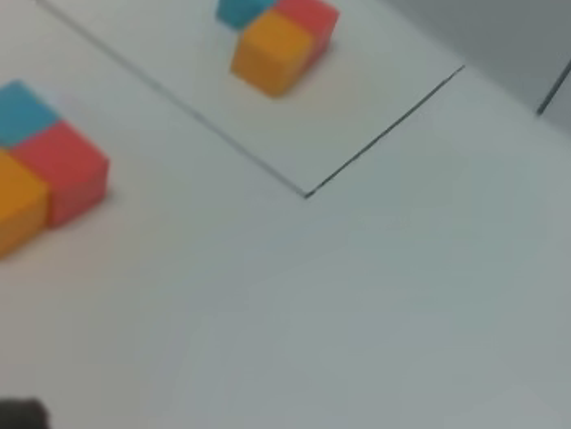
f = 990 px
Depth-wise, of the spot at pixel column 90, row 64 and the spot at pixel column 67, row 265, the nearer is the spot at pixel column 67, row 265.
The spot at pixel column 49, row 72 appears at a camera distance of 67.1 centimeters.
In this image, the depth of the spot at pixel column 238, row 186 is roughly 65.3 centimeters.
Taking depth into account, the spot at pixel column 238, row 186 and the spot at pixel column 308, row 189 are 4.9 centimeters apart.
The range offset of the spot at pixel column 433, row 21 beyond the spot at pixel column 308, row 189 is 13.4 centimeters.
Seen from the camera, the spot at pixel column 277, row 90 lies at a depth of 71.0 centimeters.
